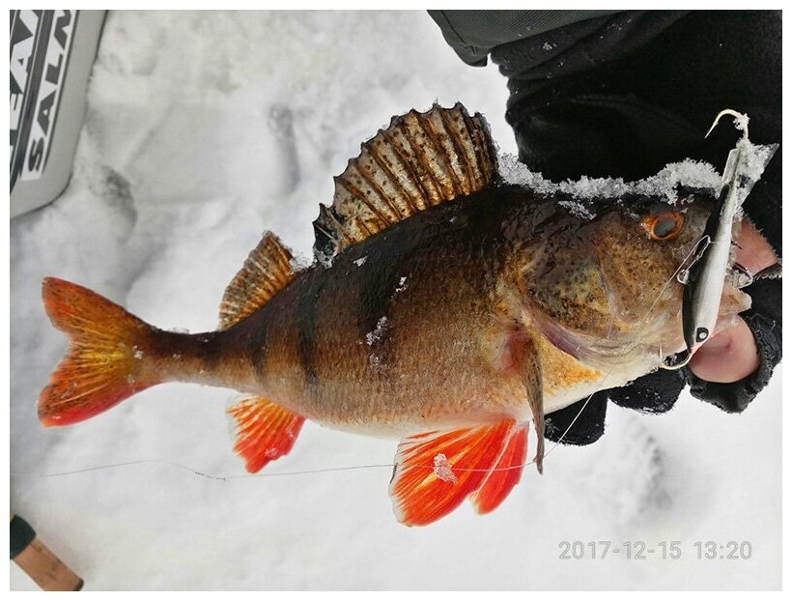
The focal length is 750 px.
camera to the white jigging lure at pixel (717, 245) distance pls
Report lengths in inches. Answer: 9.5 in
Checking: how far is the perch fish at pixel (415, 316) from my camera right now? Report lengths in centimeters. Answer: 28.2 cm
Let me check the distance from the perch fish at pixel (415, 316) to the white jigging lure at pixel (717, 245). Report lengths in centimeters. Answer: 10.7 cm
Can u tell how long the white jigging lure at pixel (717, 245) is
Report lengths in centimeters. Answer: 8.4 cm
